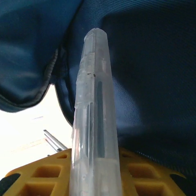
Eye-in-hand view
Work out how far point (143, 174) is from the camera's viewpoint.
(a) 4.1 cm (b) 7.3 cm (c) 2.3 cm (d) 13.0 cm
b

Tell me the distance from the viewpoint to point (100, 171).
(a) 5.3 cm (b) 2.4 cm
a

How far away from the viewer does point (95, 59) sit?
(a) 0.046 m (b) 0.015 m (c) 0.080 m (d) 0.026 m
c

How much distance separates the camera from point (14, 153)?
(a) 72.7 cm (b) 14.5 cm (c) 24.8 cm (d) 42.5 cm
a

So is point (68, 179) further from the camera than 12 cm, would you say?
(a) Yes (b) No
b

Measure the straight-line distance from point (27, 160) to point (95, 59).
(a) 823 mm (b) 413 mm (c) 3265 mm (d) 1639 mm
a

